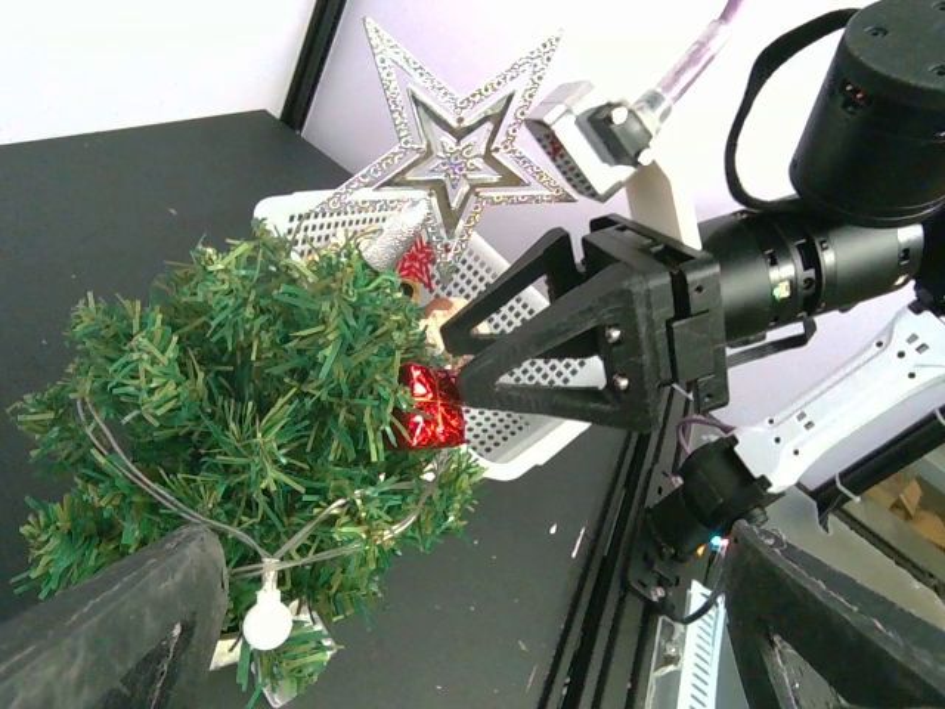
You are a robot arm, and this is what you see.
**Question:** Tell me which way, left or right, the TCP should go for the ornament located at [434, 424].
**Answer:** Left

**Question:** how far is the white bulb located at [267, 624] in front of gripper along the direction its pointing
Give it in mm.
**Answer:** 58mm

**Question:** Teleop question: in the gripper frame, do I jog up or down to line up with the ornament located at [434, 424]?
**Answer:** Down

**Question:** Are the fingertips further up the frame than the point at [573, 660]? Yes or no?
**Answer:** Yes

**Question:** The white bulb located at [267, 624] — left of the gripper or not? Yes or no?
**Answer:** Yes

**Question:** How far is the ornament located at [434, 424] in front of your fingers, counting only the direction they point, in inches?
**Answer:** 4.9in

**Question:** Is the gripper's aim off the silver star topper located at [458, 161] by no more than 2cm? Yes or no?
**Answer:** No

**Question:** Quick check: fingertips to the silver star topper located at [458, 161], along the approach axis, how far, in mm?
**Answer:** 119mm

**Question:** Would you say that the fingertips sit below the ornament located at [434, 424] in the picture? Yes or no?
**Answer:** Yes

